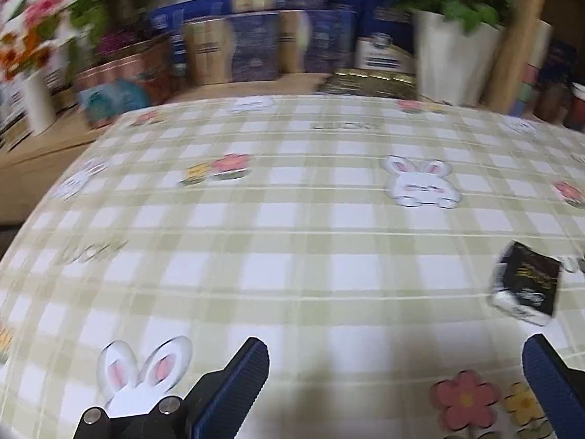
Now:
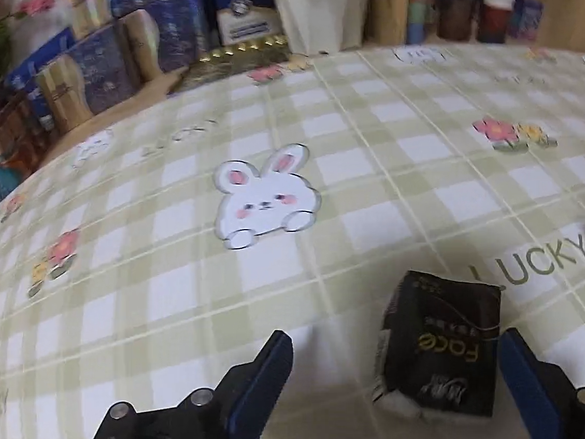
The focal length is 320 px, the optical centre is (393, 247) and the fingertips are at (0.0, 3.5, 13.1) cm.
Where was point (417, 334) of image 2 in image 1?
[518, 267]
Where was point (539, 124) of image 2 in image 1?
out of view
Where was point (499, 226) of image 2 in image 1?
[562, 241]
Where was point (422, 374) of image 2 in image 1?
[522, 285]
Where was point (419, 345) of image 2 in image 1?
[518, 272]
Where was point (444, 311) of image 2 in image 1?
[533, 262]
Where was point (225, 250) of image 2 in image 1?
[395, 204]
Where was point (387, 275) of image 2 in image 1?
[499, 245]
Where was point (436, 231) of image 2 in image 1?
[527, 233]
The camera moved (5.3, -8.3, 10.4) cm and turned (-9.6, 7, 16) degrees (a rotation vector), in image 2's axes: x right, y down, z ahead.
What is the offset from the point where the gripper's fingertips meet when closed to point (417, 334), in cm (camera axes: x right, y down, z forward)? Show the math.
Same point in image 1: (518, 267)
Lens distortion: small
With the camera's turn undone = (518, 267) rotated by (9.6, -7, -16) degrees = (470, 185)
Shift in y = 185 - 334 = -149 px
Pixels from centre = 185 - 247 = -62 px
Depth = (focal length × move down - pixels from centre × move ahead) / shift = (320 × (-8.3) - (-62) × 10.4) / (-149) = (-2656 - (-644.8)) / (-149) = -2011.2 / (-149) = 13.5 cm
Right of the camera = (x - centre x) × depth / focal length = (417 - 393) × 13.5 / 320 = 1.0 cm
Down from the camera = (y - centre y) × depth / focal length = (334 - 247) × 13.5 / 320 = 3.7 cm
From the fingertips = (right, down, depth) - fingertips = (1.0, 3.7, 13.5) - (0.0, 3.5, 13.1) = (1.0, 0.2, 0.4) cm
Between the fingers? yes
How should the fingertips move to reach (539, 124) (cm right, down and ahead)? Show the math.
Same point in image 1: out of view, so can't triangulate
Estimated depth ≈ 28.4 cm
Right of the camera ≈ 14.9 cm
Down from the camera ≈ -12.5 cm
From the fingertips = (right, down, depth) - fingertips = (14.9, -12.5, 28.4) - (0.0, 3.5, 13.1) = (14.9, -16.0, 15.3) cm
Between the fingers? no
